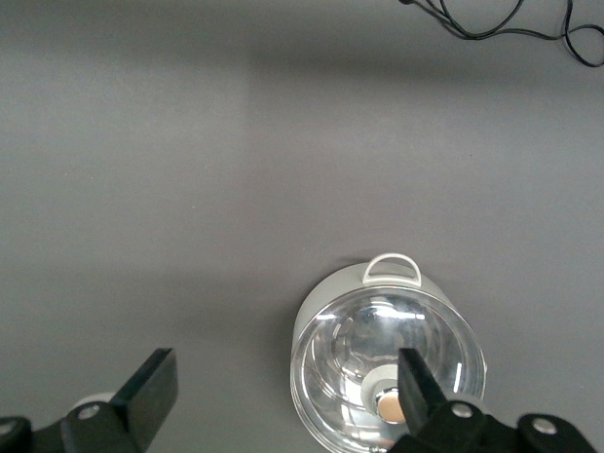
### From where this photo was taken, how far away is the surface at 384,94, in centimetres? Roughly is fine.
About 55 cm.

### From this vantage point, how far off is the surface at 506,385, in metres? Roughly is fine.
About 0.59 m.

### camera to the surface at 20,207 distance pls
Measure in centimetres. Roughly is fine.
About 59 cm.

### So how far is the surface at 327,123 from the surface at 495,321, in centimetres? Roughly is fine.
About 40 cm.

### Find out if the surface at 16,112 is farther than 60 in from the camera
No.

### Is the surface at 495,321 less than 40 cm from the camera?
No.

